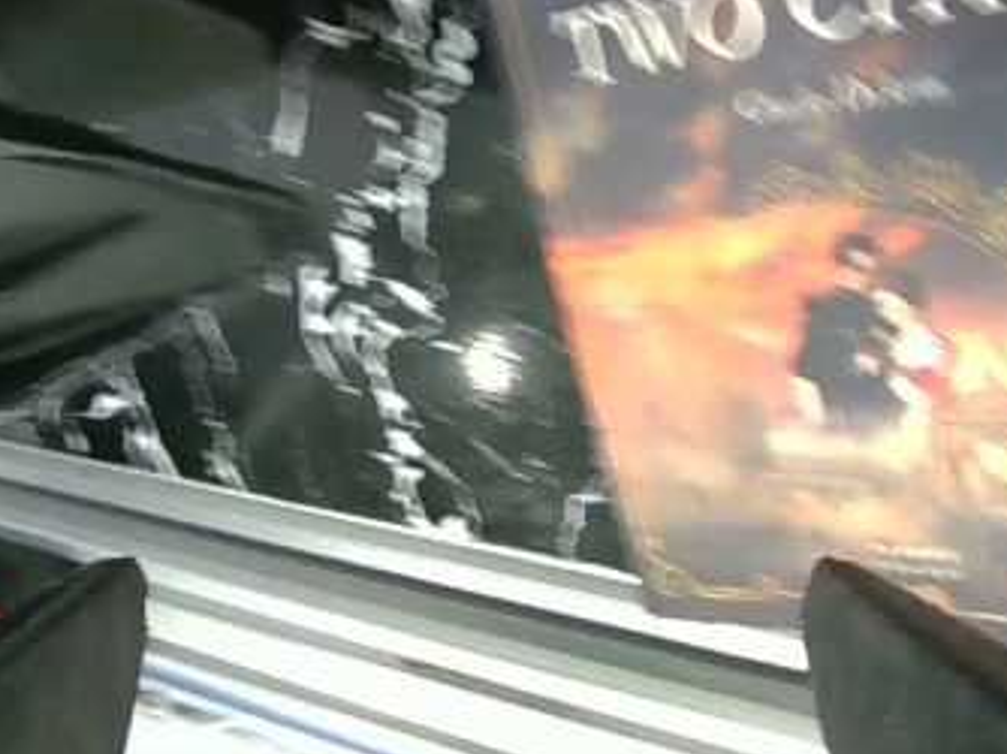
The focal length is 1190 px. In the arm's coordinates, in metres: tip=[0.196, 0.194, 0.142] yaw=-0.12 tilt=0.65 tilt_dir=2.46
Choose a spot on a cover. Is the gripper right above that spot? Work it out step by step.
Cover: pixel (918, 16)
Where the gripper would land: (797, 273)
Gap right in the picture: about 0.016 m
Gap up in the picture: about 0.051 m
Picture right, in the arm's axes = (cos(yaw), sin(yaw)) = (cos(-0.12), sin(-0.12)) = (0.993, -0.120)
Picture up, in the arm's axes = (-sin(yaw), cos(yaw)) = (0.120, 0.993)
Move = gap right * picture right + gap up * picture up = 0.016 * (0.993, -0.120) + 0.051 * (0.120, 0.993) = (0.022, 0.049) m
Target = tip + move = (0.196, 0.194) + (0.022, 0.049) = (0.218, 0.243) m
Distance to move = sqrt(0.022^2 + 0.049^2) = 0.054 m
Lined up (within 0.02 m)? 0.054 >= 0.02, so no
